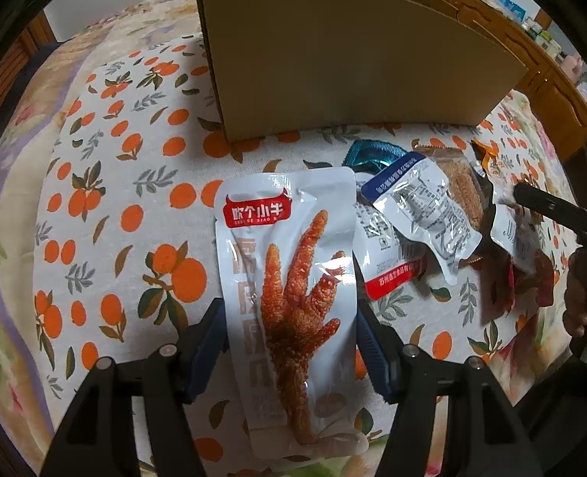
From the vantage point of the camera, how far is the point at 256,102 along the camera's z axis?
0.133 m

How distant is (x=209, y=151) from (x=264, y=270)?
109mm

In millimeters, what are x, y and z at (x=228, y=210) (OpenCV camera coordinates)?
(-35, -15, 125)

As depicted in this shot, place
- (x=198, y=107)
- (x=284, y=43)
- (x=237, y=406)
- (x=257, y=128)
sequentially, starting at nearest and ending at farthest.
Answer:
(x=284, y=43) < (x=237, y=406) < (x=257, y=128) < (x=198, y=107)

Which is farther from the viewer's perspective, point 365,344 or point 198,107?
point 198,107

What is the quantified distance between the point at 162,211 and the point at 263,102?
0.331 ft

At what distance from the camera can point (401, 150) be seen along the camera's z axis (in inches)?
6.22

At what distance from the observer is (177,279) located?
13.6 cm

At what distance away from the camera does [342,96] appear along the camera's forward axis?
0.481 ft

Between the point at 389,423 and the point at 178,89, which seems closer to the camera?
the point at 389,423

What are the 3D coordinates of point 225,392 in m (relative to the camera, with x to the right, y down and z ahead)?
(-0.041, 0.093, 0.118)

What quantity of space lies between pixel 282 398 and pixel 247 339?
0.123 feet

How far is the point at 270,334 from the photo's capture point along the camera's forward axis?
0.359ft

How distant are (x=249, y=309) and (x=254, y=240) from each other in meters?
0.036

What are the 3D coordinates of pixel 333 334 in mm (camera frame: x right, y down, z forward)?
(20, 47, 109)

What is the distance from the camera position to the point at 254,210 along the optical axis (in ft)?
0.399

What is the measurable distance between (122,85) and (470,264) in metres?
0.422

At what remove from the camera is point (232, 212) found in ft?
0.409

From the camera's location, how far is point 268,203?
0.120m

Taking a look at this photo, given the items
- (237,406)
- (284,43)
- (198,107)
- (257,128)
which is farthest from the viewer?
(198,107)

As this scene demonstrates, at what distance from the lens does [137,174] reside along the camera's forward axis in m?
0.155

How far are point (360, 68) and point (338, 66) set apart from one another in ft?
0.054
